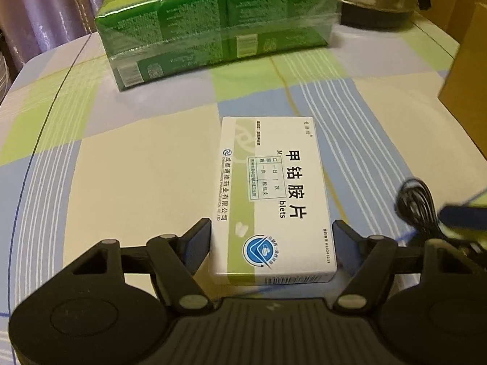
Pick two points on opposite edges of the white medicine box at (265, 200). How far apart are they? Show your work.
Physical span ~ 6.6 cm
Endpoints: (215, 200), (327, 200)
Span in pixels = 327 - 215 = 112 px
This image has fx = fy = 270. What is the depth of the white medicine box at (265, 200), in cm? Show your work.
Distance = focal length * physical span / span in pixels = 270 * 6.6 / 112 = 15.9 cm
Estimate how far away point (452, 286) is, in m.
0.057
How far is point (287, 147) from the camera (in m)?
0.181
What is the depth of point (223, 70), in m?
0.286
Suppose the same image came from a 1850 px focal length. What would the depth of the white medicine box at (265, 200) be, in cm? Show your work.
Distance = focal length * physical span / span in pixels = 1850 * 6.6 / 112 = 109.0 cm
